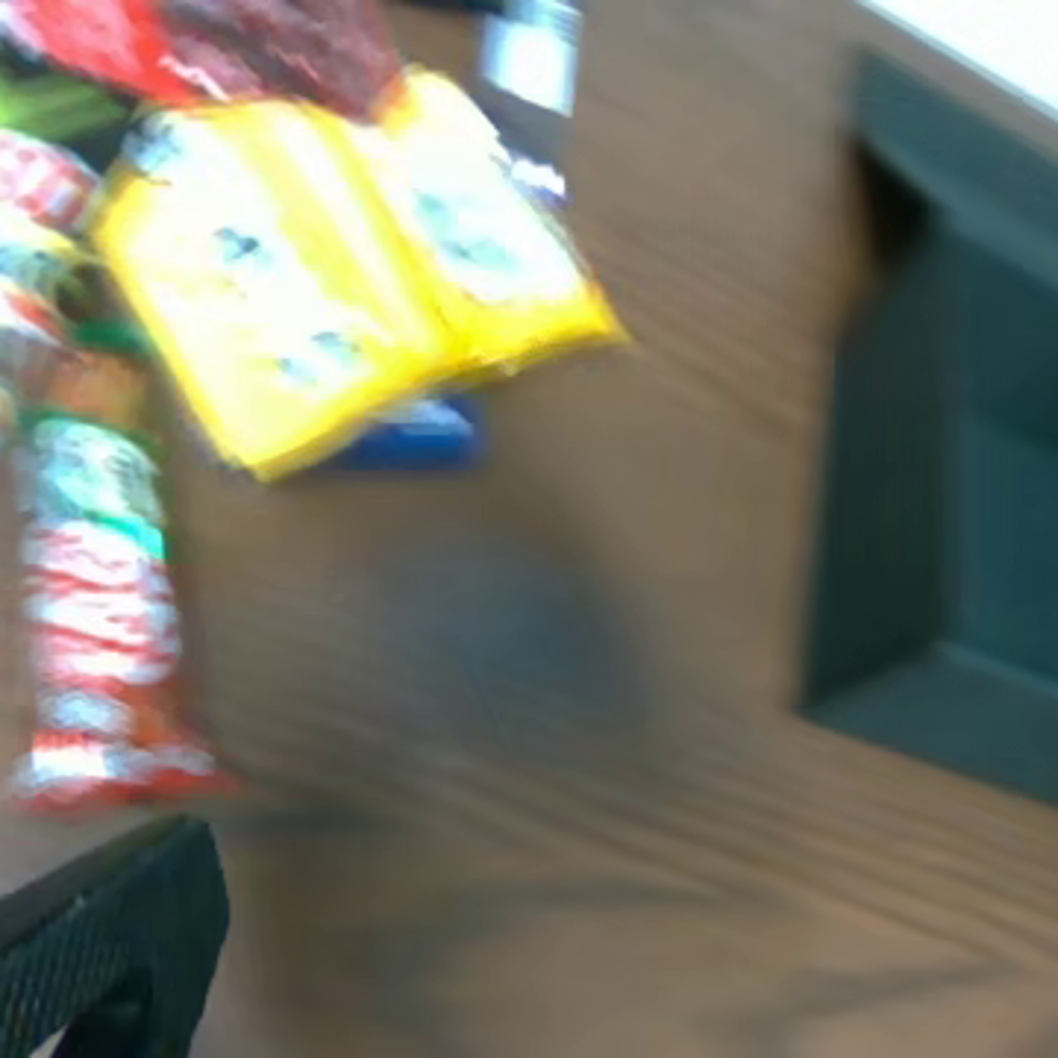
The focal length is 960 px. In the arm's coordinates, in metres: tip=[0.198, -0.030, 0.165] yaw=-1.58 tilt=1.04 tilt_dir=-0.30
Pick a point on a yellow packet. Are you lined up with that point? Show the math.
Yellow packet: at (245, 233)
Going straight down, the gripper lands at: (327, 983)
Gap right in the image ~ -0.062 m
Gap up in the image ~ 0.181 m
Image right, in the arm's axes = (cos(yaw), sin(yaw)) = (cos(-1.58), sin(-1.58)) = (-0.009, -1.000)
Image up, in the arm's axes = (-sin(yaw), cos(yaw)) = (1.000, -0.009)
Move = gap right * image right + gap up * image up = -0.062 * (-0.009, -1.000) + 0.181 * (1.000, -0.009) = (0.182, 0.060) m
Goal = tip + move = (0.198, -0.030) + (0.182, 0.060) = (0.380, 0.030) m
Length of the move = sqrt(0.182**2 + 0.060**2) = 0.192 m
Lined up (within 0.02 m)? 0.192 >= 0.02, so no
